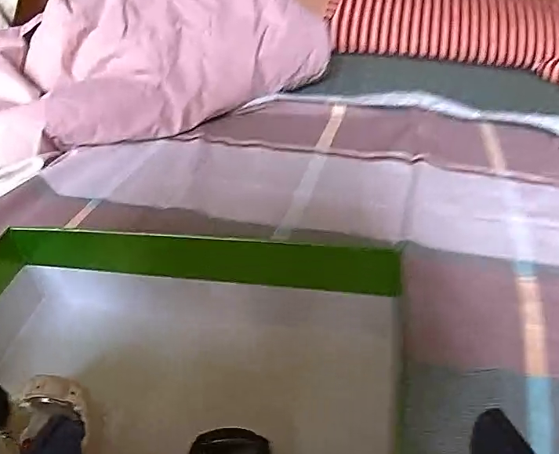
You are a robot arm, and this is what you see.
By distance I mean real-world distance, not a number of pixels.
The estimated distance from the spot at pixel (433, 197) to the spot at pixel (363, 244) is 10 centimeters.
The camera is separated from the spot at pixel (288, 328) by 31 centimeters.
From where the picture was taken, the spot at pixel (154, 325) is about 32 centimeters away.
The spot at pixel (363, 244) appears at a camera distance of 40 centimeters.
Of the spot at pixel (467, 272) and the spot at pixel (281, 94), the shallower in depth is the spot at pixel (467, 272).
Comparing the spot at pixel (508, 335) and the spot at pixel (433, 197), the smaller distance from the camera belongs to the spot at pixel (508, 335).
